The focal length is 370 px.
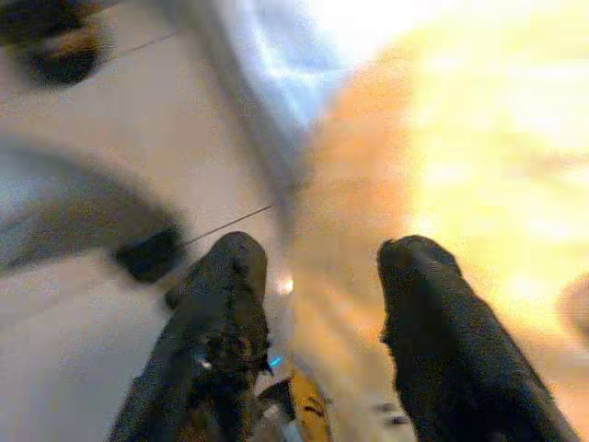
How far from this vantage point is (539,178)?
0.149 metres

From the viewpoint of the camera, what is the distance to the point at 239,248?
90 millimetres

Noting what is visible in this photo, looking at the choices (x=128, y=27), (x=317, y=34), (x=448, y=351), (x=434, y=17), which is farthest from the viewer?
(x=128, y=27)

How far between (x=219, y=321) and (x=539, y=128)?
6.05 inches

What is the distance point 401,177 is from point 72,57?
97.2 centimetres

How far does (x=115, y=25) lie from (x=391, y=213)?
105.8cm

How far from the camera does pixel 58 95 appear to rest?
91.8cm

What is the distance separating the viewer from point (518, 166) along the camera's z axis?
15.4 centimetres

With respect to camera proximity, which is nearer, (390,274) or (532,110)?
(390,274)

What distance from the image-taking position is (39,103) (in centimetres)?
91.6

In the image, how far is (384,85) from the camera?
0.624ft

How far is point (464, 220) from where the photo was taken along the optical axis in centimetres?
15.9

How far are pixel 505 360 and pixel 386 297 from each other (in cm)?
4.2

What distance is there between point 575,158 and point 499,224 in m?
0.037

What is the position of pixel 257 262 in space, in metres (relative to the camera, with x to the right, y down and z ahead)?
(-0.009, 0.011, 0.094)

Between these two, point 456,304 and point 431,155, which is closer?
point 456,304

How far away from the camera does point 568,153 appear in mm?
147

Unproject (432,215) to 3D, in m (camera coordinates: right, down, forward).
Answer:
(0.061, -0.001, 0.166)

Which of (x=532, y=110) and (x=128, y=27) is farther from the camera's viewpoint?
(x=128, y=27)

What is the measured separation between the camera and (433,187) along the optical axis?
0.169 meters

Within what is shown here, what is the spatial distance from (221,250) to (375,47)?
15.7 centimetres

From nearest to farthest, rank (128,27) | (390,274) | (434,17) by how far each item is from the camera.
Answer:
(390,274)
(434,17)
(128,27)

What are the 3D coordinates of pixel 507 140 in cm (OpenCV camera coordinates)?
(9.0, -3.3, 15.7)
